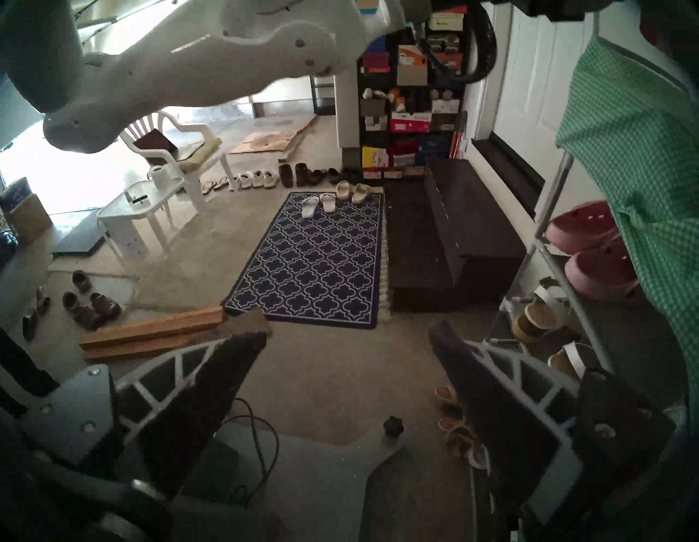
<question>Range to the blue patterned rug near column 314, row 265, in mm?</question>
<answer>I'd say 1478 mm.</answer>
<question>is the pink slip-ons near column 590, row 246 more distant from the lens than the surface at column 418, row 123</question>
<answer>No</answer>
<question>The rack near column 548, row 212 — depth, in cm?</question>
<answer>About 43.3 cm.</answer>
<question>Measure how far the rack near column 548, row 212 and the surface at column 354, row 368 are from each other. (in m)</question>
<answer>Around 0.846 m, point to point.</answer>
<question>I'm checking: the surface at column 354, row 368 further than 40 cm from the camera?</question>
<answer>Yes</answer>
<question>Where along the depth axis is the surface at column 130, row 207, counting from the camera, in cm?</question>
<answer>I'd say 123.2 cm.</answer>
